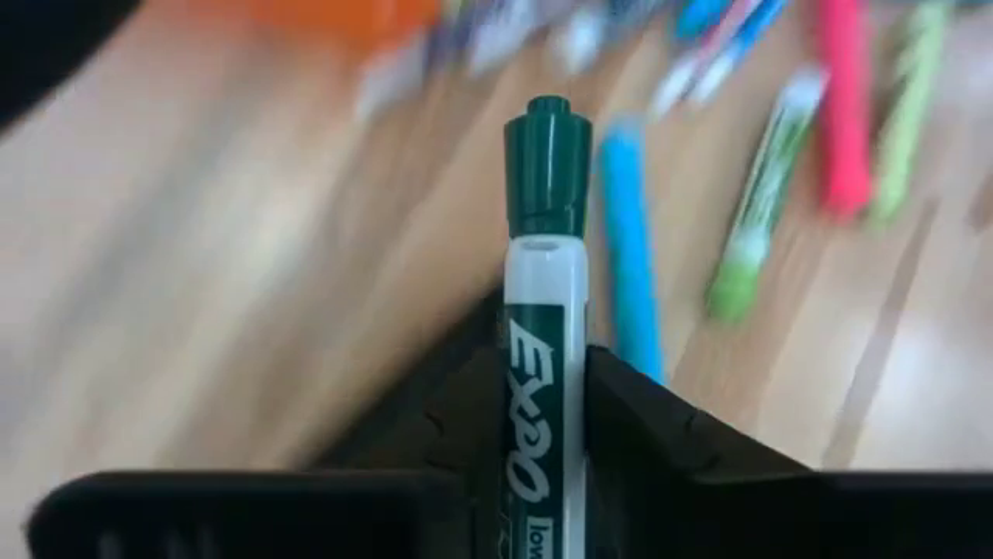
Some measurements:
In gripper coordinates, how is the green-capped marker offset from the fingertips, in inches?
0.1 inches to the left; 0.9 inches up; 0.4 inches back
